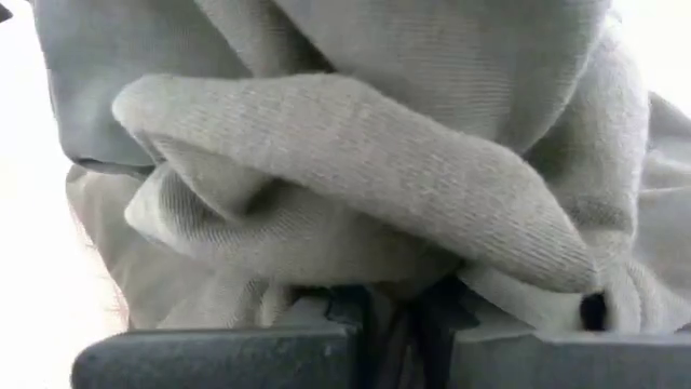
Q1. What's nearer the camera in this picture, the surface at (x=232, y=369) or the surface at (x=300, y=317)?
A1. the surface at (x=232, y=369)

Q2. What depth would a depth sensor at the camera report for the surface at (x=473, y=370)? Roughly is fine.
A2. 5 cm

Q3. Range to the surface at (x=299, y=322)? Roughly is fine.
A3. 6 cm

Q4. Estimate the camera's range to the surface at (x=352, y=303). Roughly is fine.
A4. 7 cm

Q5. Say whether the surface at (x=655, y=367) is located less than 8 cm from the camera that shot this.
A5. yes

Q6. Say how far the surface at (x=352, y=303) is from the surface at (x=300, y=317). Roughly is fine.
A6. 1 cm

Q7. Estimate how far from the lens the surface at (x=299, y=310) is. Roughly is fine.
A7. 6 cm

